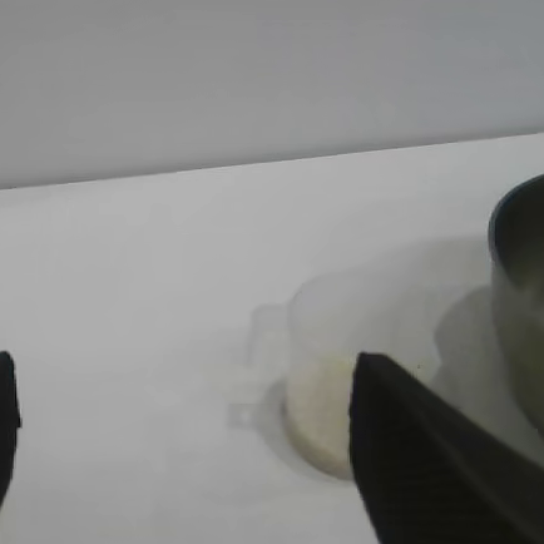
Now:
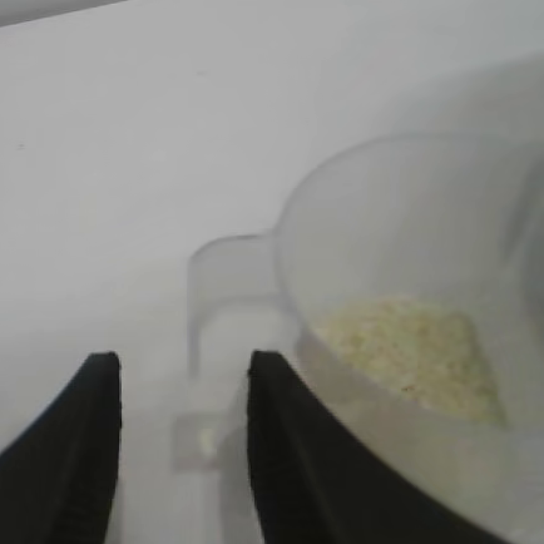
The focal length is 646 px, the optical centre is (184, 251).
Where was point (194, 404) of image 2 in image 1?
[238, 405]
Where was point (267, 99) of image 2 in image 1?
[296, 244]
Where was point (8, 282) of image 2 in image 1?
[135, 332]
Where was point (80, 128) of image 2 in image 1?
[178, 249]
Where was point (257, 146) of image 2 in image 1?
[287, 272]
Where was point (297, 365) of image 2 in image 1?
[296, 393]
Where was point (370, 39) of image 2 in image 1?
[367, 213]
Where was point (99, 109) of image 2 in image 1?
[190, 239]
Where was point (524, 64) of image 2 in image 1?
[464, 240]
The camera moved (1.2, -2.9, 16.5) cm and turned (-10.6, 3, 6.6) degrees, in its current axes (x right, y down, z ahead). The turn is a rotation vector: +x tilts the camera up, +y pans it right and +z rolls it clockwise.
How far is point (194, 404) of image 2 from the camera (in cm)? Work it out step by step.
Same point in image 1: (238, 405)
Lens distortion: small
Without the rotation = (238, 405) rotated by (10.6, -3, -6.6) degrees = (213, 278)
Shift in y = 278 - 404 = -126 px
Pixels from centre = 278 - 251 = 27 px
Depth = (focal length * move down - pixels from centre * move ahead) / shift = (646 * (-2.9) - 27 * 16.5) / (-126) = (-1873.4 - 445.5) / (-126) = -2318.9 / (-126) = 18.4 cm
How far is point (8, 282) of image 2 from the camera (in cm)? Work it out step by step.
Same point in image 1: (135, 332)
Lens distortion: small
Without the rotation = (135, 332) rotated by (10.6, -3, -6.6) degrees = (104, 219)
Shift in x = 104 - 8 = 96 px
Pixels from centre = 104 - 184 = -80 px
Depth = (focal length * move right - pixels from centre * move ahead) / shift = (646 * 1.2 - (-80) * 16.5) / 96 = (775.2 - (-1320)) / 96 = 2095.2 / 96 = 21.8 cm
